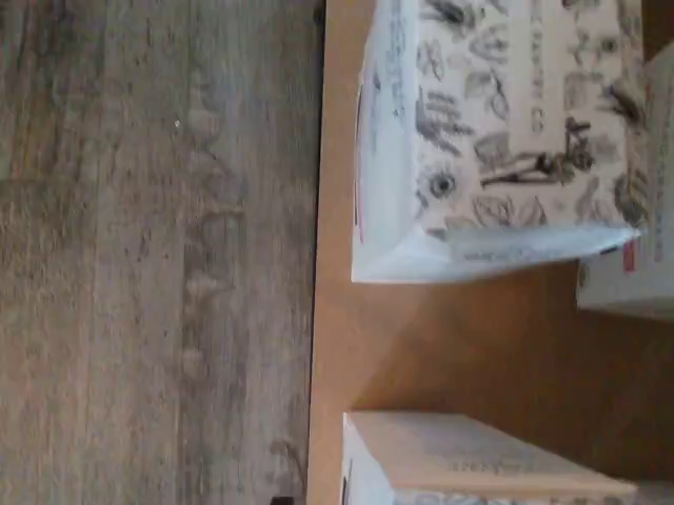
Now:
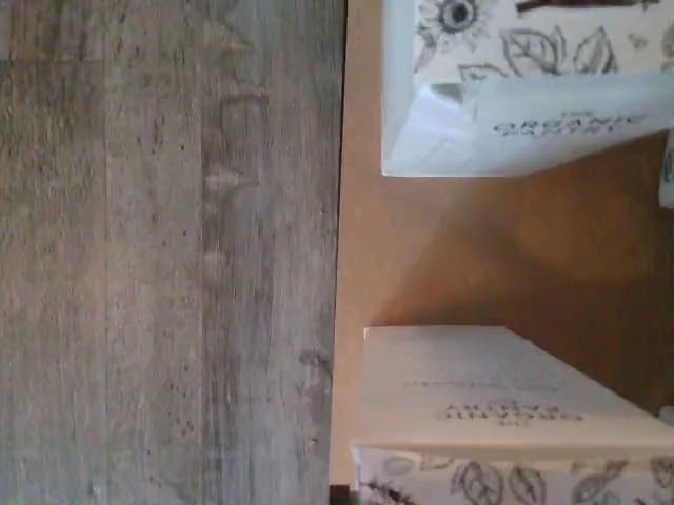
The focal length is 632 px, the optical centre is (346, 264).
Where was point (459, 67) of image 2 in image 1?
[445, 219]
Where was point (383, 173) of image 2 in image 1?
[352, 280]
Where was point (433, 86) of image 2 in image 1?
[426, 230]
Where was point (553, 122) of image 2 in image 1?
[504, 253]
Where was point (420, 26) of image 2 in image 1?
[418, 192]
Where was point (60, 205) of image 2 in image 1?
[48, 309]
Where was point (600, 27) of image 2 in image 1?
[535, 196]
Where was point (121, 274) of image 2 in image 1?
[103, 372]
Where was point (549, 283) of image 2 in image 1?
[491, 372]
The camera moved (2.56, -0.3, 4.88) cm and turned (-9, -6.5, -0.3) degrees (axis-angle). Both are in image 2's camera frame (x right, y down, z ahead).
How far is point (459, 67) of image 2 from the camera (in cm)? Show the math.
Same point in image 1: (445, 219)
Lens distortion: small
Corrected for the turn = (445, 219) rotated by (9, 6.5, 0.3) degrees = (524, 115)
Shift in x = 524 - 459 = 65 px
Pixels from centre = 524 - 346 = 178 px
Depth = (focal length × move right - pixels from centre × move ahead) / shift = (632 × 2.56 - 178 × 4.88) / 65 = (1617.92 - 868.64) / 65 = 749.28 / 65 = 11.5 cm
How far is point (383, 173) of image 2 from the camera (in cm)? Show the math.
Same point in image 1: (352, 280)
Lens distortion: small
Corrected for the turn = (352, 280) rotated by (9, 6.5, 0.3) degrees = (425, 180)
Shift in x = 425 - 383 = 42 px
Pixels from centre = 425 - 346 = 79 px
Depth = (focal length × move right - pixels from centre × move ahead) / shift = (632 × 2.56 - 79 × 4.88) / 42 = (1617.92 - 385.52) / 42 = 1232.4 / 42 = 29.3 cm
